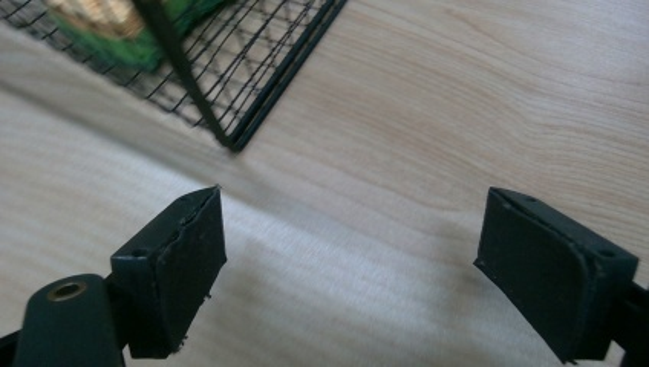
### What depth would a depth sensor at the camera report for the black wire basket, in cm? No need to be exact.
15 cm

